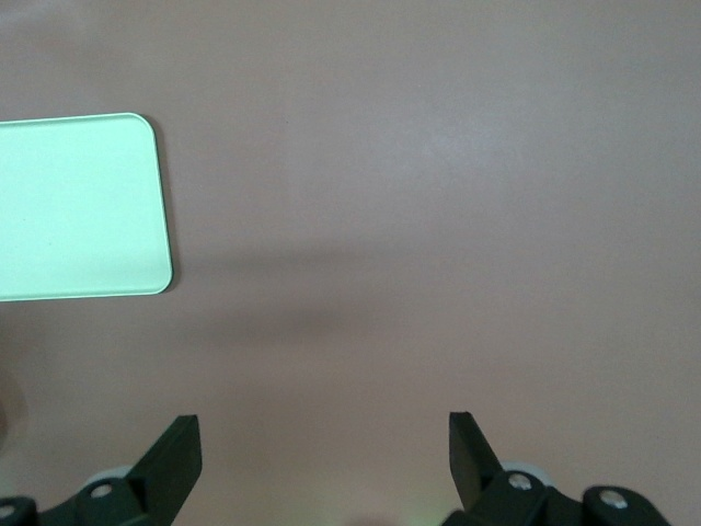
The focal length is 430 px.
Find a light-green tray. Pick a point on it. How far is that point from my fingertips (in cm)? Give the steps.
Where the fingertips would meet: at (325, 419), depth ~ 16.4 cm
Light-green tray: at (83, 232), depth ~ 64.1 cm
Forward = object depth - fingertip depth = 64.1 - 16.4 = 47.7 cm
Right of the fingertips ~ -40.0 cm
Down from the fingertips ~ -10.8 cm
Straight-line distance = sqrt(forward**2 + right**2 + down**2) = sqrt(47.7**2 + (-40.0)**2 + (-10.8)**2) = 63.2 cm
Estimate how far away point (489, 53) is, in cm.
56.5
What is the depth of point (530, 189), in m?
0.593
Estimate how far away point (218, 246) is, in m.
0.637
